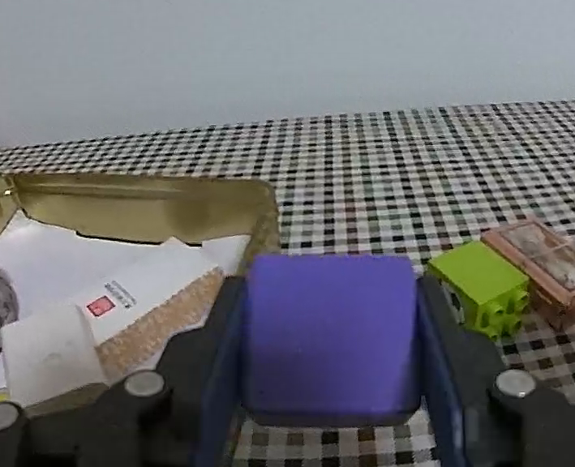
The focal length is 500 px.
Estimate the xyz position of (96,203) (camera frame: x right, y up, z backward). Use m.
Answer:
(-0.114, 0.015, -0.281)

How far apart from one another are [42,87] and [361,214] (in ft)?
1.155

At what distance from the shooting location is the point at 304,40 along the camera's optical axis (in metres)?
0.424

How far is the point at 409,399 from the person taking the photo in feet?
0.324

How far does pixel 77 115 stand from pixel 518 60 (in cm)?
44.8

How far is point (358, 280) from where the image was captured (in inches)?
4.28

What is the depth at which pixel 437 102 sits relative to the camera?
1.498 feet

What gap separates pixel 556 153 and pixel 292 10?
0.849 ft

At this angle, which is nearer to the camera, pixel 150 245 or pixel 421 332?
pixel 421 332

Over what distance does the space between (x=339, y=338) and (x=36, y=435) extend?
0.208ft

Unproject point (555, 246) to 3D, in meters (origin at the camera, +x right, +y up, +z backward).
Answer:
(0.139, -0.011, -0.233)

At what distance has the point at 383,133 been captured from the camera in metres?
0.409

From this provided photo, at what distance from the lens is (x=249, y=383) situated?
0.101 metres

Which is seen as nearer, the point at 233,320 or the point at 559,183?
the point at 233,320

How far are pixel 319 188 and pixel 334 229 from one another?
0.051m

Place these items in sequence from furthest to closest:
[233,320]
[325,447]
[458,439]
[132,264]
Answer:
[132,264], [325,447], [233,320], [458,439]

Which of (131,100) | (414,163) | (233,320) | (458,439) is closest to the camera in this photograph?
(458,439)

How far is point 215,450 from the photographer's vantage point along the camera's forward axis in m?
0.081

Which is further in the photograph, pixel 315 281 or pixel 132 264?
pixel 132 264

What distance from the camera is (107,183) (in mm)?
273

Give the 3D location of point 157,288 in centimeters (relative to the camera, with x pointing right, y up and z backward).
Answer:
(-5.7, -2.5, -21.4)

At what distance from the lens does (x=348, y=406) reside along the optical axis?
0.319 ft

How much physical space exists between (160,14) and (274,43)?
0.357ft
